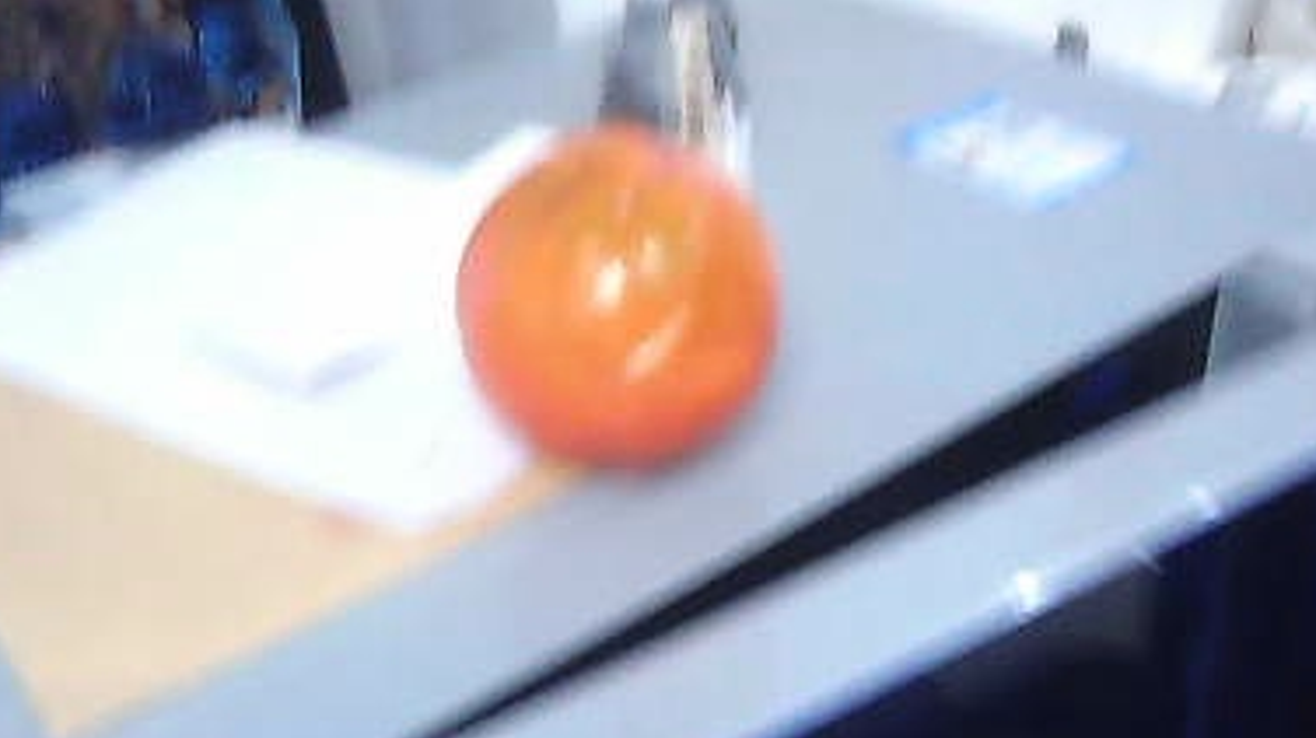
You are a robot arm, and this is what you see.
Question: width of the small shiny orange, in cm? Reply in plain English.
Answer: 7.5 centimeters wide.

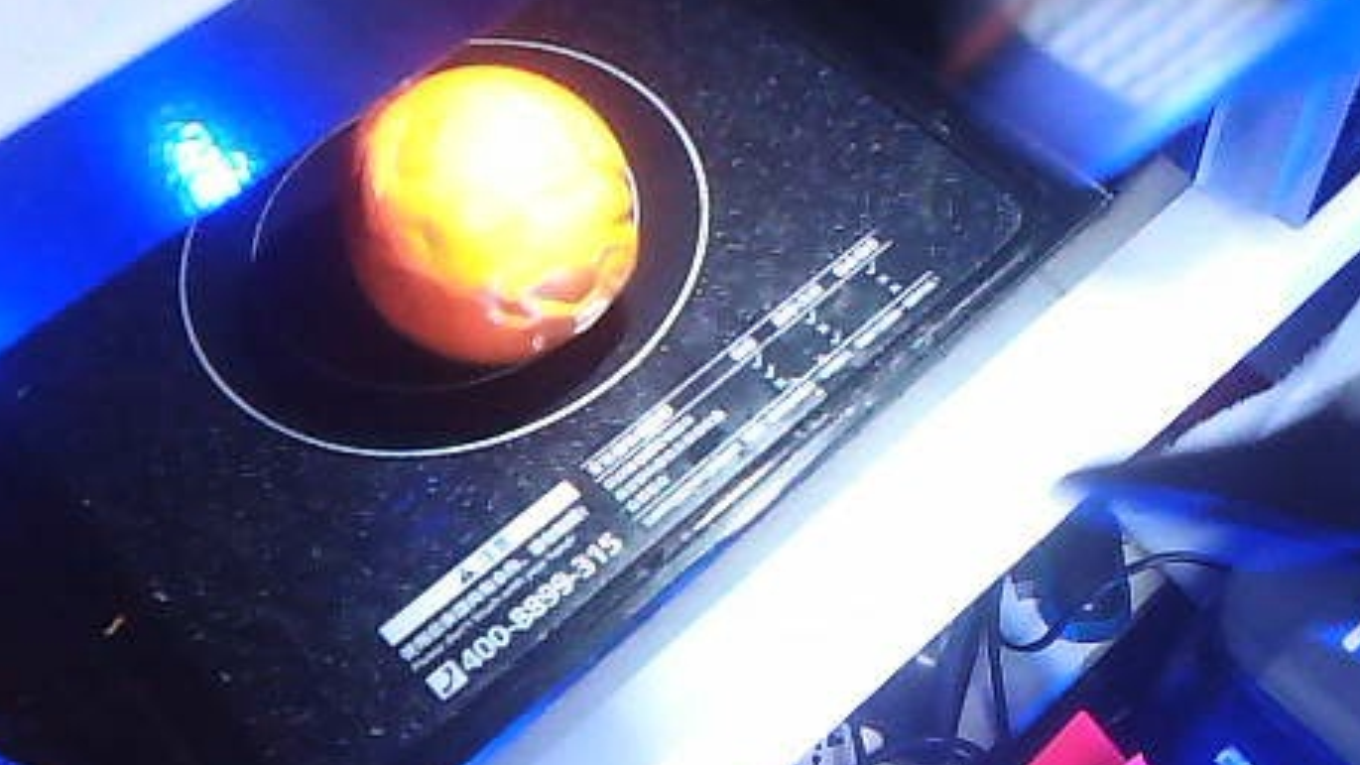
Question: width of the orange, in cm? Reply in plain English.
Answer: 7.1 centimeters wide.

